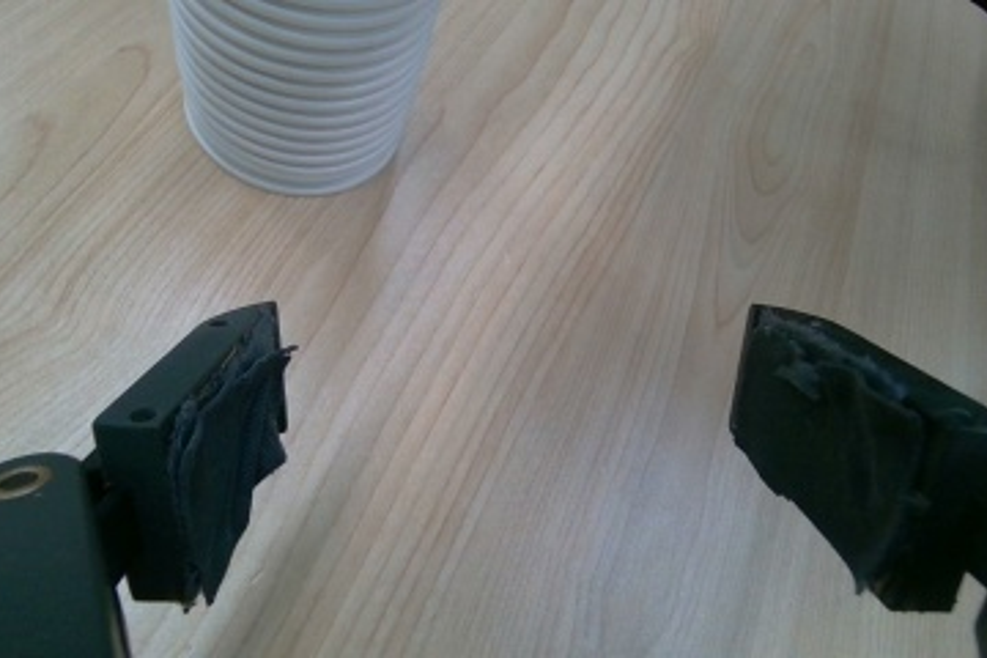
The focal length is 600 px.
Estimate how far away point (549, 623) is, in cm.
15.9
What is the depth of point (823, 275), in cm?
24.3
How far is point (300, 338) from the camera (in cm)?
17.2
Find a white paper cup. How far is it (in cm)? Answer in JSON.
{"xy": [297, 67], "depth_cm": 14.7}
